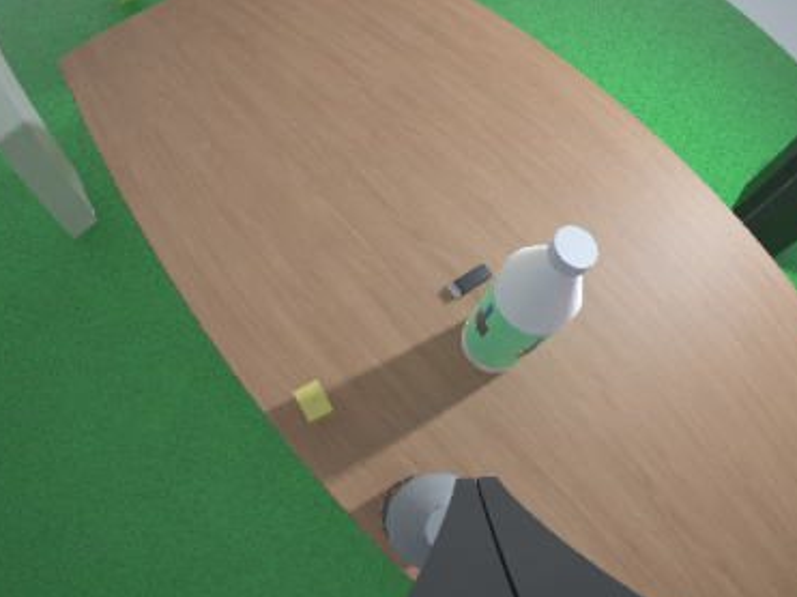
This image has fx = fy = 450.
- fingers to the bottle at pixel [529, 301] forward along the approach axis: 197mm.
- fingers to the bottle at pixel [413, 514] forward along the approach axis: 142mm.
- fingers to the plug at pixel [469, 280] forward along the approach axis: 349mm.
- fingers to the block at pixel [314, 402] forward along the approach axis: 257mm.
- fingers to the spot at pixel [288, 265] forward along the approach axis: 339mm.
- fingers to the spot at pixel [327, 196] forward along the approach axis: 386mm.
